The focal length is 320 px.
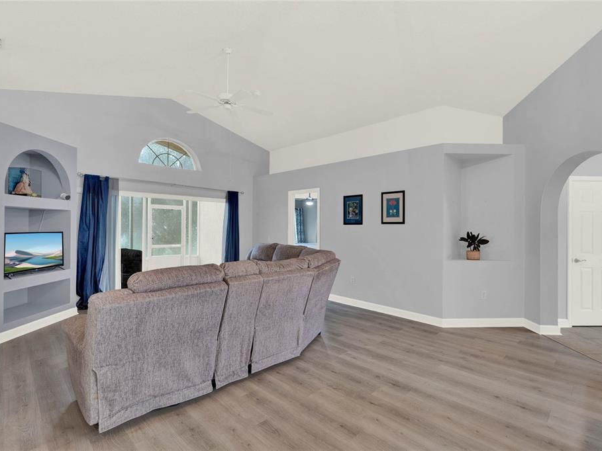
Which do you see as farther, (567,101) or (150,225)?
(150,225)

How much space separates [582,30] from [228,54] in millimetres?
3731

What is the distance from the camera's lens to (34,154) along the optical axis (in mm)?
4673

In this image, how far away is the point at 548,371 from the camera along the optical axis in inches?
110

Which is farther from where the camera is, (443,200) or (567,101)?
(443,200)

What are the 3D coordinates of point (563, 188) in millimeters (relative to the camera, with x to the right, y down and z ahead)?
(3447, -483, 4063)

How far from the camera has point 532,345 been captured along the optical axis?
340 centimetres

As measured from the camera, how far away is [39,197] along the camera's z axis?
14.2 feet

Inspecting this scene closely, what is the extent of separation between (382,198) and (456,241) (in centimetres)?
124

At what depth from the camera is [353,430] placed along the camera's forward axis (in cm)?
205

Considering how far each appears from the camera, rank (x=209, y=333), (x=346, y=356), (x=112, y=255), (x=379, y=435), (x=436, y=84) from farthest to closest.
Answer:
(x=112, y=255) > (x=436, y=84) > (x=346, y=356) > (x=209, y=333) > (x=379, y=435)

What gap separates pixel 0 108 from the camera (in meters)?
4.19

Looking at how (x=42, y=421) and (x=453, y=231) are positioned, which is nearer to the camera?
(x=42, y=421)

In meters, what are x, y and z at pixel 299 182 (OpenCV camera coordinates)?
(-0.03, -0.86, 6.34)

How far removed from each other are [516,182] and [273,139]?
14.6 ft

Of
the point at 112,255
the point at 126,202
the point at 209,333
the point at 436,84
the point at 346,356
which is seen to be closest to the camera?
the point at 209,333

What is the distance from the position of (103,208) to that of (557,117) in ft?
20.6

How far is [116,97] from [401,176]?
4.67 m

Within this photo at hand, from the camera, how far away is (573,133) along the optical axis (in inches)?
130

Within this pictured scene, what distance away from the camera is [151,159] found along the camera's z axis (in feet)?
19.4

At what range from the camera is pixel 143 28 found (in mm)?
3409

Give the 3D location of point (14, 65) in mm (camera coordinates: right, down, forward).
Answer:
(-3266, -1827, 3812)

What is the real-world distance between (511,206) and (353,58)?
9.25 ft
